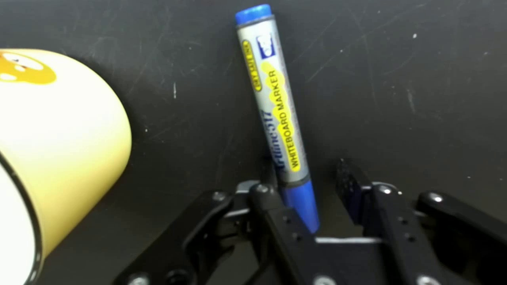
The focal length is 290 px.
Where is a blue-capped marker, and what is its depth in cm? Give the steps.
Location: (277, 107)
Endpoints: (262, 124), (296, 116)
Size in pixels = sqrt((296 - 262)^2 + (124 - 116)^2) = 35 px
True size: about 1.8 cm
Depth = focal length * true size / size in pixels = 290 * 1.8 / 35 = 14.9 cm
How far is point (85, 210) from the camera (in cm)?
12.7
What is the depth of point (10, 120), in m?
0.09
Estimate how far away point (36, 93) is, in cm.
10.8
